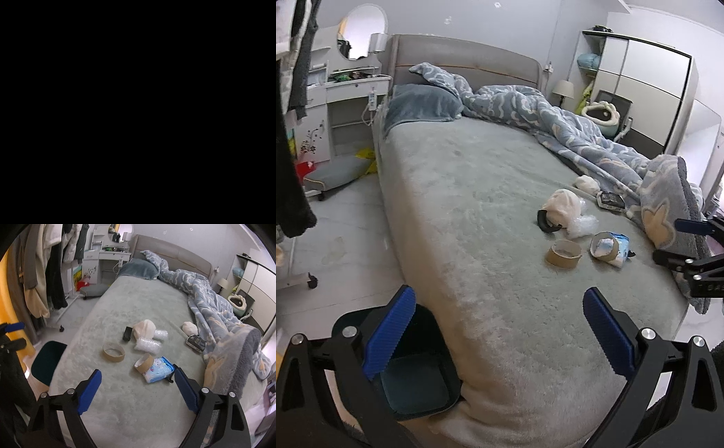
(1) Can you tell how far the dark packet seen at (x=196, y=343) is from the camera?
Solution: about 33.4 centimeters
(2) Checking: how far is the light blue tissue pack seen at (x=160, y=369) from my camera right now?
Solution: about 23.3 centimeters
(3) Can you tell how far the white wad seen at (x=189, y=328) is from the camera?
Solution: about 39.1 centimeters
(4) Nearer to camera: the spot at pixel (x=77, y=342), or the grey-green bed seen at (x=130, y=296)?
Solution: the spot at pixel (x=77, y=342)
